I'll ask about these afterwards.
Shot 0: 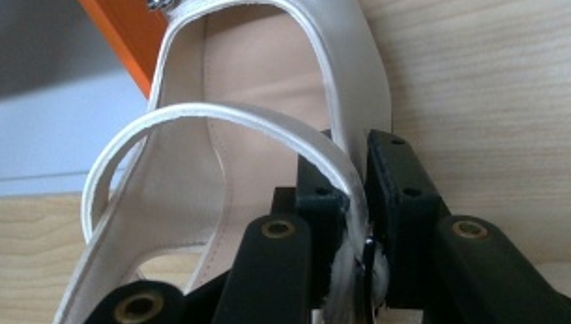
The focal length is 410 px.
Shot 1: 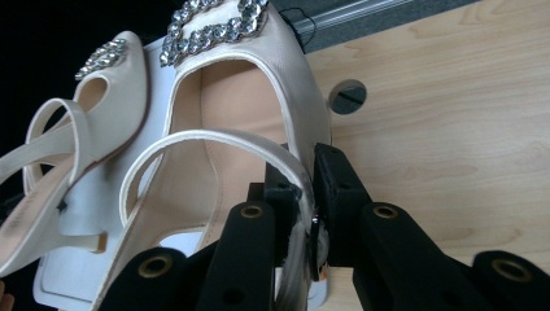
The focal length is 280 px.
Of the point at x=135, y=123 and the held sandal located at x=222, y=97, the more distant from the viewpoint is the point at x=135, y=123.
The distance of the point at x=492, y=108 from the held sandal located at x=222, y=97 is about 26.7cm.
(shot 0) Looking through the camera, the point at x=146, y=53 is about 17.6cm away.
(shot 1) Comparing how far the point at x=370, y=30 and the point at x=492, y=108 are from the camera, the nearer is the point at x=492, y=108.
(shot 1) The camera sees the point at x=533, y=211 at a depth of 23.7cm.
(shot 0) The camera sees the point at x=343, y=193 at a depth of 8.6cm.
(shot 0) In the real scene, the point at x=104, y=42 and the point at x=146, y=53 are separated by 6.9cm, point to point.
